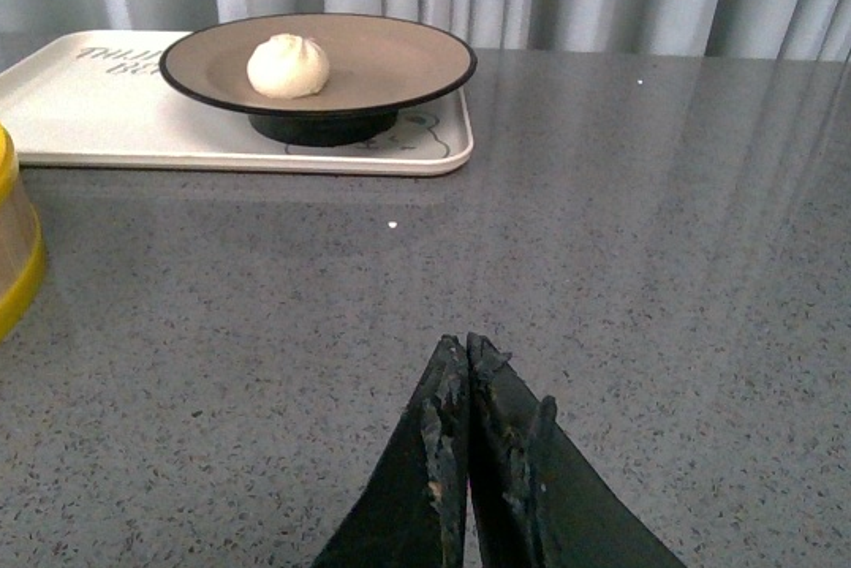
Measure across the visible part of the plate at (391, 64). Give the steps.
Physical size ~ 19.8 cm
Opposite edges: (166, 79), (467, 79)
Apparent size = 467 - 166 = 301 px
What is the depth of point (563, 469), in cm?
6.9
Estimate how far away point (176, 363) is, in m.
0.265
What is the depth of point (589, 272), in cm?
32.8
